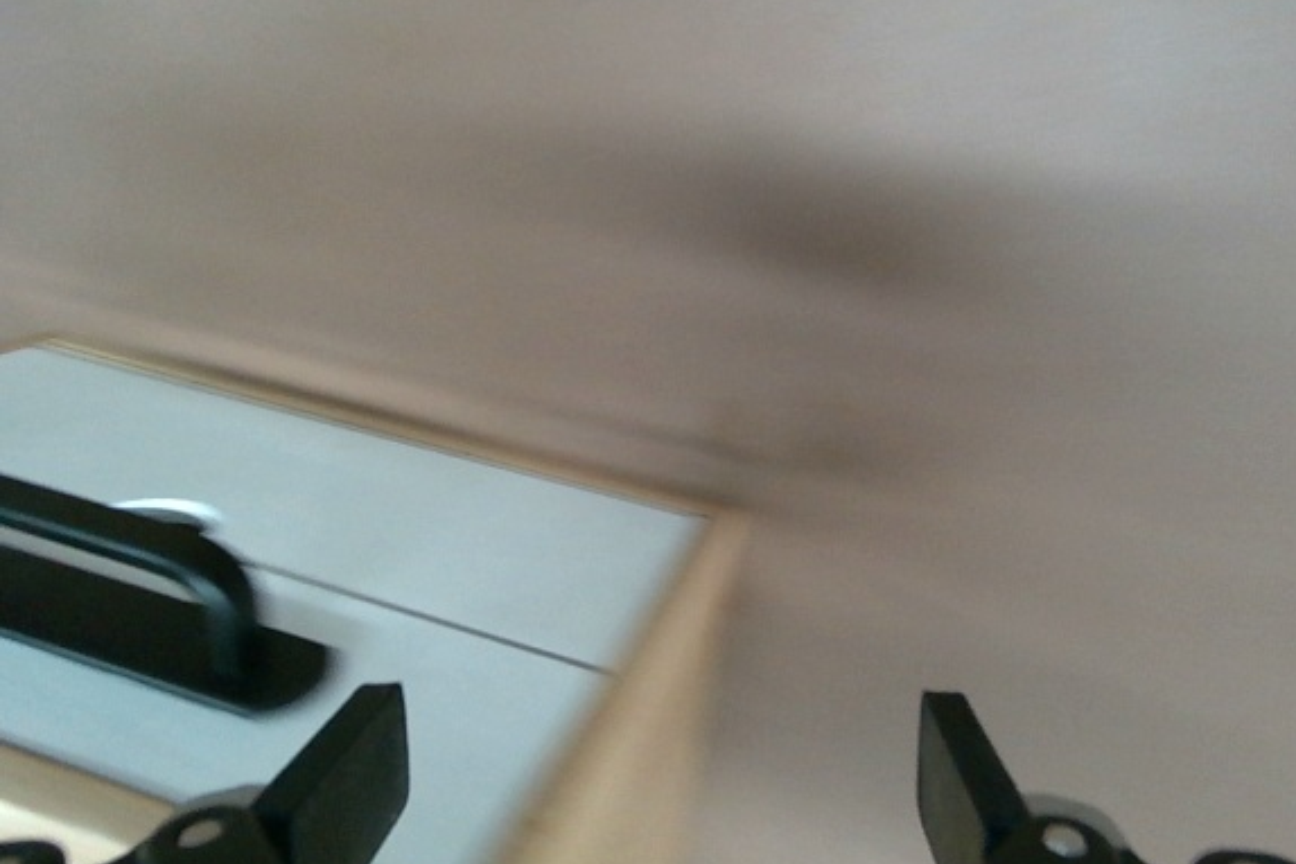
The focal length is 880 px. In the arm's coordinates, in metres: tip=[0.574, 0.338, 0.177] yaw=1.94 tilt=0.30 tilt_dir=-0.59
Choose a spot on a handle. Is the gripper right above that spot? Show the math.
Handle: at (163, 549)
Going straight down, the gripper lands at: (811, 416)
Error right in the image ~ -0.138 m
Error up in the image ~ 0.006 m (measured in the arm's xy plane; from this camera angle, the point appears below the landing spot)
Image right, in the arm's axes = (cos(yaw), sin(yaw)) = (cos(1.94), sin(1.94)) = (-0.361, 0.933)
Image up, in the arm's axes = (-sin(yaw), cos(yaw)) = (-0.933, -0.361)
Move = error right * image right + error up * image up = -0.138 * (-0.361, 0.933) + 0.006 * (-0.933, -0.361) = (0.044, -0.131) m
Goal = tip + move = (0.574, 0.338) + (0.044, -0.131) = (0.618, 0.207) m
Distance to move = sqrt(0.044**2 + (-0.131)**2) = 0.138 m
Lined up (within 0.02 m)? 0.138 >= 0.02, so no
